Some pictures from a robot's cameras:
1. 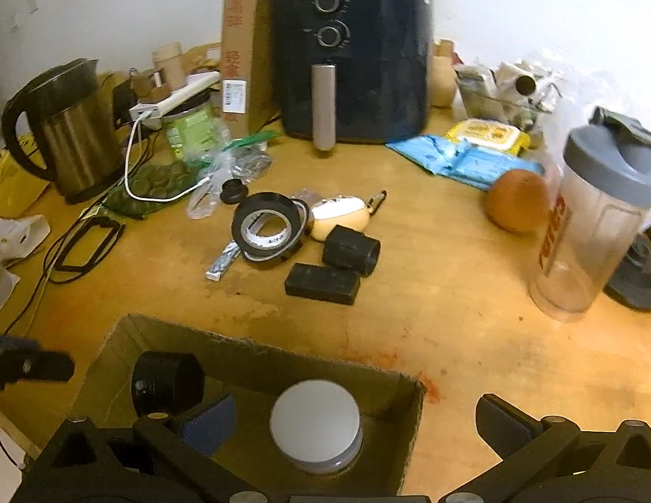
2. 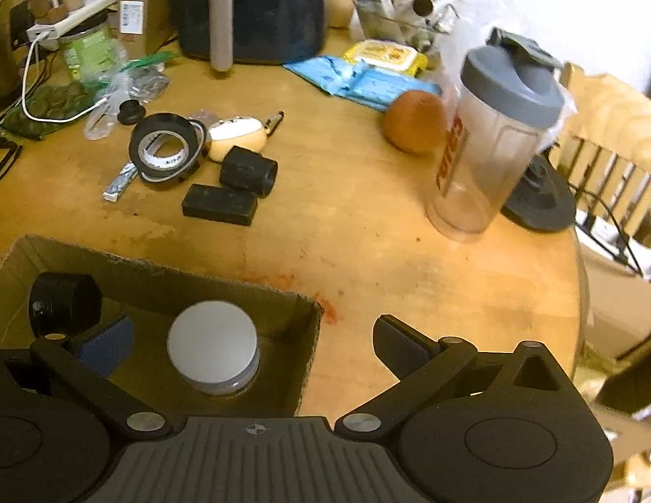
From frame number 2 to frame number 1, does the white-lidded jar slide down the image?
Yes.
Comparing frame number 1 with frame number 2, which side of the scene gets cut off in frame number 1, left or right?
Right.
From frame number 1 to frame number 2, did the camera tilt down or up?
Down.
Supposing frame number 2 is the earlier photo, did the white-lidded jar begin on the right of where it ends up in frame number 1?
No.
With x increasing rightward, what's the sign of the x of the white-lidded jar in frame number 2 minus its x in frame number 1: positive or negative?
Negative.
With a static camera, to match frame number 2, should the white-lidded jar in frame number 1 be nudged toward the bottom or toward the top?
Toward the top.
